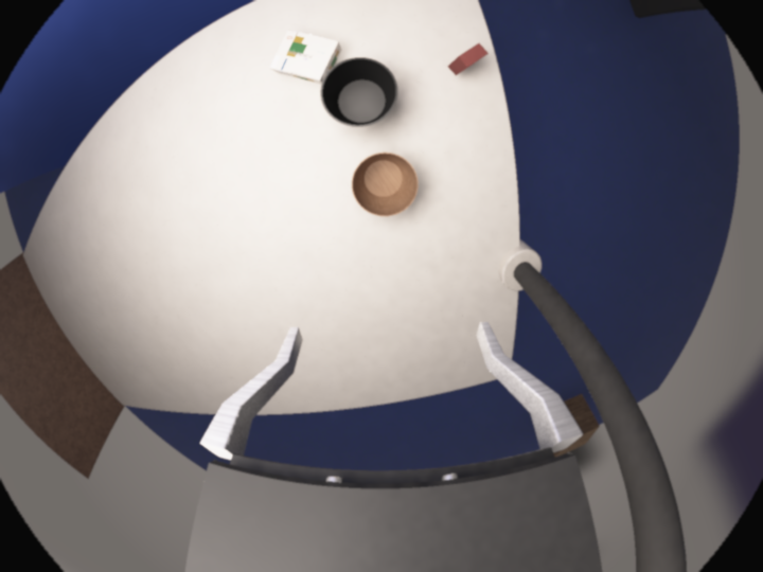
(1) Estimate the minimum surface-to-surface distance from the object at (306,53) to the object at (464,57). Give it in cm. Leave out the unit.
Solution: 15.8
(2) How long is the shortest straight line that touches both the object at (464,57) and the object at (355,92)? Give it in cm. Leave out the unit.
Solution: 9.8
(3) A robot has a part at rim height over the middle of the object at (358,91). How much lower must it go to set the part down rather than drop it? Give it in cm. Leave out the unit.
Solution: 8.2
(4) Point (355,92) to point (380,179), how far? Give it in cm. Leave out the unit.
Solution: 14.3
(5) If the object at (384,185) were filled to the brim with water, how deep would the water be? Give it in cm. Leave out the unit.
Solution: 6.1
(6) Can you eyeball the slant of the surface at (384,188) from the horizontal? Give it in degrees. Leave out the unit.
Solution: 0
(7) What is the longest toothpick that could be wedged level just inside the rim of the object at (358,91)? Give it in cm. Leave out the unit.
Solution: 8.8
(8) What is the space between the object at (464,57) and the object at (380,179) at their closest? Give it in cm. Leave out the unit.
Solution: 16.1
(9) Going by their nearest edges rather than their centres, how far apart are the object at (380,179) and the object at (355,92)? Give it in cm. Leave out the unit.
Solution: 3.8
